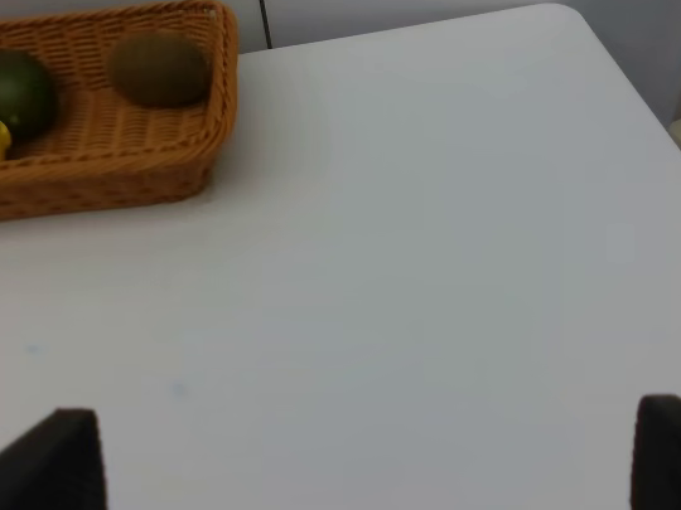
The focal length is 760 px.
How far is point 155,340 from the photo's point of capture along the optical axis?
18.58 inches

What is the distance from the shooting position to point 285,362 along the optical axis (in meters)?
0.453

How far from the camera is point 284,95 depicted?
25.22 inches

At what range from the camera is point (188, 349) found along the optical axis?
1.524 ft

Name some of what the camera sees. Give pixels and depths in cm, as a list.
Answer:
- orange-tan basket (78, 181): 51.1 cm

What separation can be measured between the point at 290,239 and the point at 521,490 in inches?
8.84

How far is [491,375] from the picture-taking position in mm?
436

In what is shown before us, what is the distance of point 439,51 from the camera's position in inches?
26.27

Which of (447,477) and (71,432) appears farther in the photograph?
(447,477)

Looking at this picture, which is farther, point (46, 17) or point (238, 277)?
point (46, 17)

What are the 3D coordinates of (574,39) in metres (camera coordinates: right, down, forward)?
(0.203, -0.187, 0.663)

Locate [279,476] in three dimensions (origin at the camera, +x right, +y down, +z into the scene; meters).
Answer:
(-0.032, 0.117, 0.403)

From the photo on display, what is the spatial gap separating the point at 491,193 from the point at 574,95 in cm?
13.6

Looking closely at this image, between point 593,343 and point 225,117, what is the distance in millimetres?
278

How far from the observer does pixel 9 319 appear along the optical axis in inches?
19.41

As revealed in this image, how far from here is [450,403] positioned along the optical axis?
426 millimetres

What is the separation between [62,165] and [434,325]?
0.845 ft
